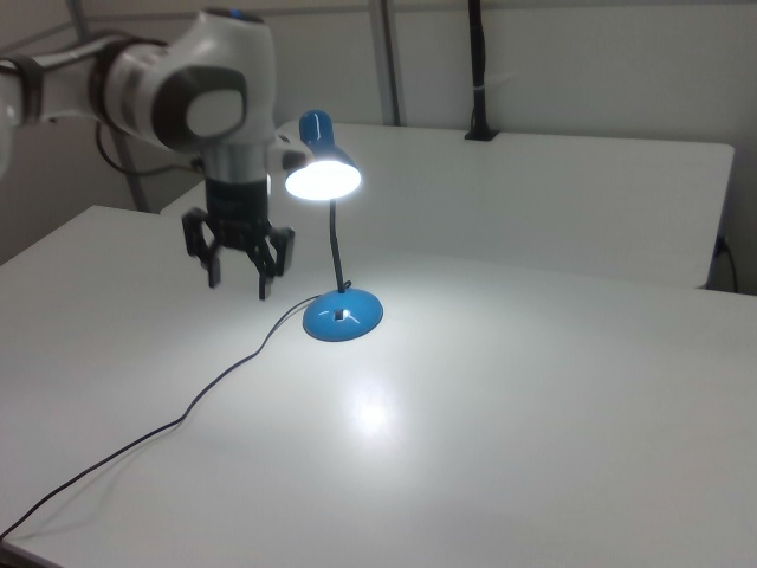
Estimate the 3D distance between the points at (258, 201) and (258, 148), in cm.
7.1
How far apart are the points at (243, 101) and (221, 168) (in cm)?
9.2
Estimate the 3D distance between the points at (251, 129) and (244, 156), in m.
0.031
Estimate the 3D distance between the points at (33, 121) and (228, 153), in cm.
19.6
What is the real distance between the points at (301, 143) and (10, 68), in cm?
31.6
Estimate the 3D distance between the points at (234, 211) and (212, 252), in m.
0.089
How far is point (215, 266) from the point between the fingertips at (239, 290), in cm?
4.4
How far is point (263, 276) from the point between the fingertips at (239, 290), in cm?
5.8
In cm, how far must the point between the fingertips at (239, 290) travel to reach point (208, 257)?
6.2
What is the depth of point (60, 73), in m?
0.705
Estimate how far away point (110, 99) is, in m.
0.714
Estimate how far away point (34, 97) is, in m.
0.686
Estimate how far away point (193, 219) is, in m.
0.897
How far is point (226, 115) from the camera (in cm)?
72.9
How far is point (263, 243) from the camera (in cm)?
91.1
